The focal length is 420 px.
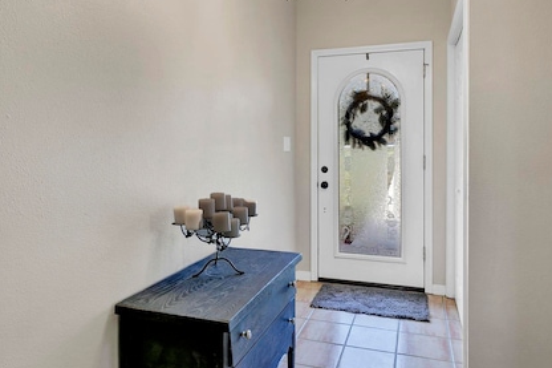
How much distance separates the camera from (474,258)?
81.3 inches

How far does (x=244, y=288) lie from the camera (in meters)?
1.69

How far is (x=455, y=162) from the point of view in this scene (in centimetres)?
321

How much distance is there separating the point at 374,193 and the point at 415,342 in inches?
51.1

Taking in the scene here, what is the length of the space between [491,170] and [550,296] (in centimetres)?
62

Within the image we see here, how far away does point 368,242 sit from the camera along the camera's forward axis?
3.70m

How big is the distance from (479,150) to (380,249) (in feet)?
5.96

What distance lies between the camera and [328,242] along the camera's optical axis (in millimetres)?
3791

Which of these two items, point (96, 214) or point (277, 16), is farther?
point (277, 16)

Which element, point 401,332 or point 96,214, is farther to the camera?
point 401,332

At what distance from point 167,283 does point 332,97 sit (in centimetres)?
241

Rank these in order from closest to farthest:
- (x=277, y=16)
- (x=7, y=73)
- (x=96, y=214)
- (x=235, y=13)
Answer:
(x=7, y=73), (x=96, y=214), (x=235, y=13), (x=277, y=16)

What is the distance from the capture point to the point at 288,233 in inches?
141

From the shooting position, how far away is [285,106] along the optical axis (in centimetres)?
350

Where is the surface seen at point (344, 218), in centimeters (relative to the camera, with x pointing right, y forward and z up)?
(60, 374, -29)

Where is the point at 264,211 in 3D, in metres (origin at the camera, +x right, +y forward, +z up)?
(-0.08, 3.03, -0.19)

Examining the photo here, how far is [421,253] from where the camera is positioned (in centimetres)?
358

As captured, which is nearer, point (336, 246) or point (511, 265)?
point (511, 265)

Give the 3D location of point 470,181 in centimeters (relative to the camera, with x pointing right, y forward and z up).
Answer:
(94, 205, 2)

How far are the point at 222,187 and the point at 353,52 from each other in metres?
1.91

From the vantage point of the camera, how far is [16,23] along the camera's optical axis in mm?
1116

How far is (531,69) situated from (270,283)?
1.52m

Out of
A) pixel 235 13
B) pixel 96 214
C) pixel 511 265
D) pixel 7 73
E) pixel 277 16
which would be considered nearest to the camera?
pixel 7 73
